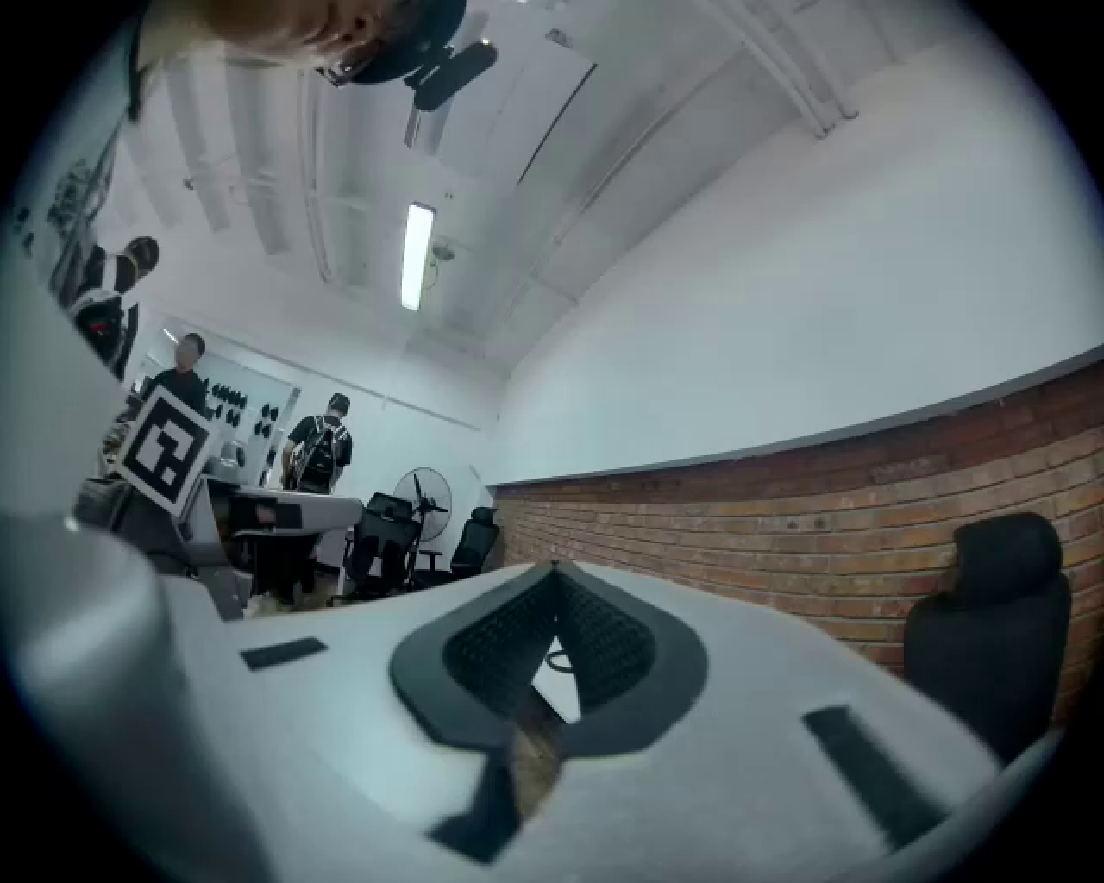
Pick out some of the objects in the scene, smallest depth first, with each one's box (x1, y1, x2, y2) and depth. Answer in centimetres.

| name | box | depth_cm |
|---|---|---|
| fluorescent ceiling light | [400, 204, 436, 310] | 145.4 |
| black office chair | [328, 495, 419, 607] | 171.9 |
| black office chair | [414, 507, 500, 590] | 239.3 |
| black standing fan | [393, 467, 452, 583] | 268.1 |

